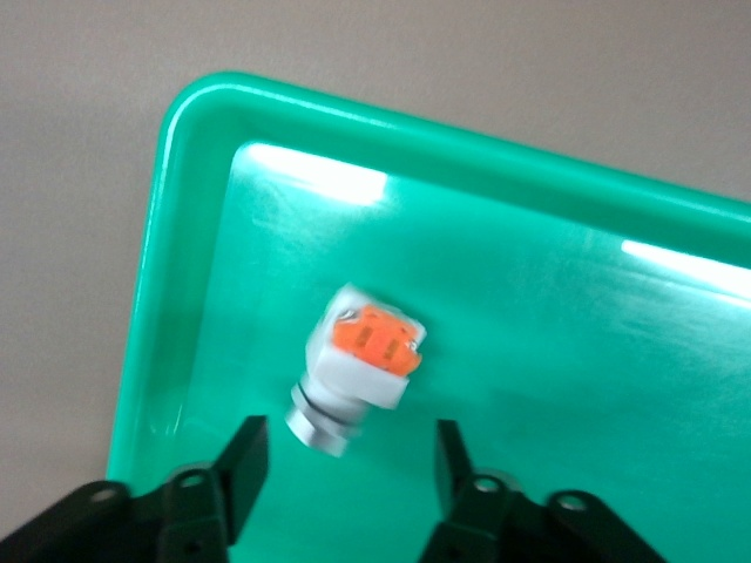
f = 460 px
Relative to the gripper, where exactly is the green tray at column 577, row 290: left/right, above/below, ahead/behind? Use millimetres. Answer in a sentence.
You'd move 96 millimetres right, 58 millimetres up and 36 millimetres forward.
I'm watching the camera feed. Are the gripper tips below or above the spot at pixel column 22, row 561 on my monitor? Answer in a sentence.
In the 2D image, the gripper tips are above the spot at pixel column 22, row 561.
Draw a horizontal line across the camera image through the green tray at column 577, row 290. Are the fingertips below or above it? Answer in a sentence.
In the camera image, the fingertips are below the green tray at column 577, row 290.
